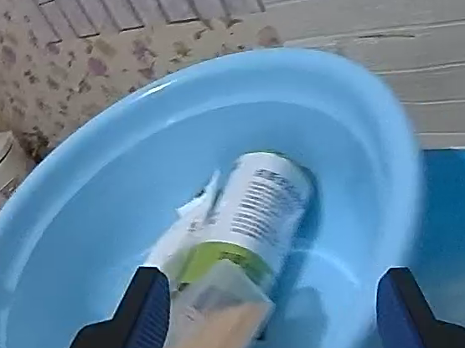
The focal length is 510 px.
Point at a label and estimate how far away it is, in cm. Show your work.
Position in the image: (263, 202)
Endpoints: (214, 210), (289, 247)
Span in the image = √((289 - 214)² + (247 - 210)²) = 84 px
Actual span ≈ 4.7 cm
Depth = focal length · actual span / span in the image = 510 · 4.7 / 84 = 28.5 cm
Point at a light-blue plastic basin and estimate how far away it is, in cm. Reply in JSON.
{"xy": [54, 263], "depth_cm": 30.0}
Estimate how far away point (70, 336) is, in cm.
28.3
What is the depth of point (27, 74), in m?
1.37
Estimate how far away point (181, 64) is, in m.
1.06
